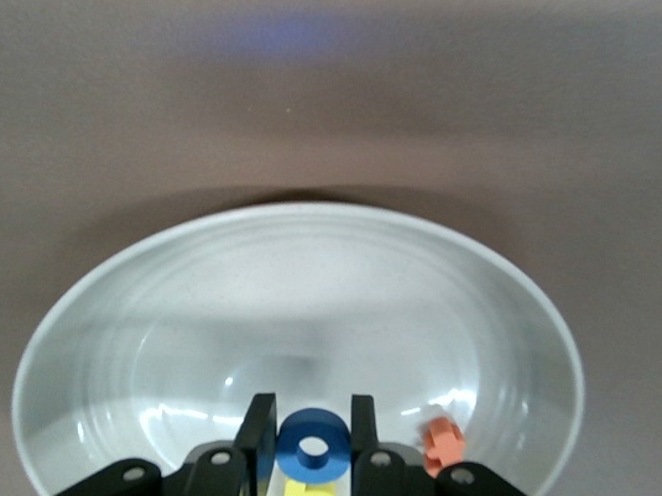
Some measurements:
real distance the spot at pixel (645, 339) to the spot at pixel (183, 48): 19.6 centimeters.
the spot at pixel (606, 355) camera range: 18.9 centimeters.
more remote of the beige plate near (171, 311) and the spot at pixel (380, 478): The beige plate near (171, 311).
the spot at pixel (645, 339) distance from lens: 18.5 centimeters.
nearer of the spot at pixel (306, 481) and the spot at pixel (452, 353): The spot at pixel (306, 481).
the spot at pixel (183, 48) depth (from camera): 13.0 centimeters.
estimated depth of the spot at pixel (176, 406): 18.7 centimeters.
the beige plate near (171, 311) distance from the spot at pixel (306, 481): 7.1 centimeters.
